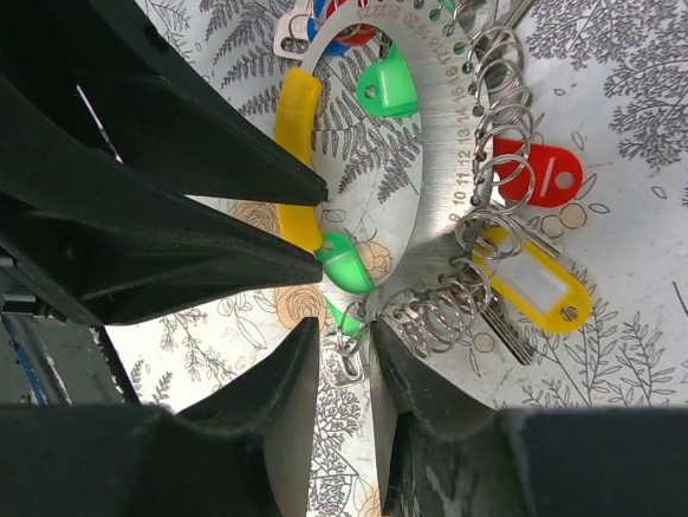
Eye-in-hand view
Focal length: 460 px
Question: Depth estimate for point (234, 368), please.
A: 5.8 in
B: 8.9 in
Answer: B

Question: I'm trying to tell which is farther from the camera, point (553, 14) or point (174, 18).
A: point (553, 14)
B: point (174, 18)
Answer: B

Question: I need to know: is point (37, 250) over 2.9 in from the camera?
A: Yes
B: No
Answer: A

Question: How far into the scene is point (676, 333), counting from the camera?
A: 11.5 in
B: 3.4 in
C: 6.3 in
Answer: C

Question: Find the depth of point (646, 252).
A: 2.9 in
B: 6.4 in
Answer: B

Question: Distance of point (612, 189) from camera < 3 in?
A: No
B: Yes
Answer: A

